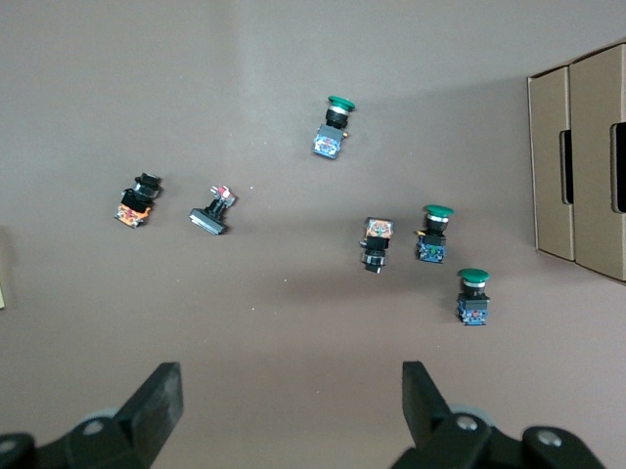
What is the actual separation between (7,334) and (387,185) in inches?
25.12

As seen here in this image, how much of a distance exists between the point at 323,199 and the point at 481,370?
0.36m

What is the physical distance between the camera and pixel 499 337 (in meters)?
0.58

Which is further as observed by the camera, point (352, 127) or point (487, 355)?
point (487, 355)

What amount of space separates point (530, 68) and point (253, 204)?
42.3 centimetres

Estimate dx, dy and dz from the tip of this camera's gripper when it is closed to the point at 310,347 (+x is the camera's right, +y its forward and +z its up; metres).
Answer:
(0.003, 0.424, -0.114)

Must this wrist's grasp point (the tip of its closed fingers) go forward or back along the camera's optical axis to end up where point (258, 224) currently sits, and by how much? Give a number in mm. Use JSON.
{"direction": "forward", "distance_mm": 390}

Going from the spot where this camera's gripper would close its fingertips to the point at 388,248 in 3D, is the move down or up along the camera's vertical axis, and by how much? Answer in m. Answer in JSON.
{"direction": "up", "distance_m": 0.041}

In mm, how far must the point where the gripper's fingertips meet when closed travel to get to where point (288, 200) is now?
400

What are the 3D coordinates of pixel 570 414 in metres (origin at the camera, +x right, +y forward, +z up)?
(0.407, 0.598, -0.285)

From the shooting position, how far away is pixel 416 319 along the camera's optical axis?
1.885 ft

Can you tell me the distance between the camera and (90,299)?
22.91 inches

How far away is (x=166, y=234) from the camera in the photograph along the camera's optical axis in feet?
1.84

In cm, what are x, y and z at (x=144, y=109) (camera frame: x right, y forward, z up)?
(-24.0, 52.8, 17.7)

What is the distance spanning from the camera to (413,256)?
557 millimetres

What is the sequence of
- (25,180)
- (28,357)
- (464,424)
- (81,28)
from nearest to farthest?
(464,424) < (81,28) < (25,180) < (28,357)

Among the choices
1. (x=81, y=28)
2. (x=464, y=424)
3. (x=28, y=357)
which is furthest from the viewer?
(x=28, y=357)

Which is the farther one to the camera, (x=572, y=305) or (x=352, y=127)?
(x=572, y=305)

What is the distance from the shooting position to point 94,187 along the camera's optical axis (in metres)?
0.55

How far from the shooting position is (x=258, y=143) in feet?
1.75

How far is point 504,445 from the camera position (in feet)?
0.34

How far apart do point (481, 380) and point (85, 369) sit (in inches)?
24.88

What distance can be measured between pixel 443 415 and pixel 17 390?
754 mm

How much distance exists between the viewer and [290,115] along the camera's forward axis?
0.53 metres

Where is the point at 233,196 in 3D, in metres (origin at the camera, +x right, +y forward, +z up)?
(-0.116, 0.535, 0.055)

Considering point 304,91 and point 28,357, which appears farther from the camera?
point 28,357

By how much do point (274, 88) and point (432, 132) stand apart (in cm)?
22.7
